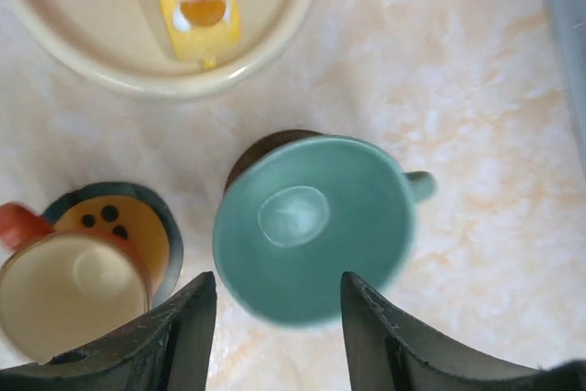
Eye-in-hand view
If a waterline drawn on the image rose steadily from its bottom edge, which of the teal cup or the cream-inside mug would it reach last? The teal cup.
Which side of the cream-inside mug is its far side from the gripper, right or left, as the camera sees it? Left.
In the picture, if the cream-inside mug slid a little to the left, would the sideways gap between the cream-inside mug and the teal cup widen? Yes.
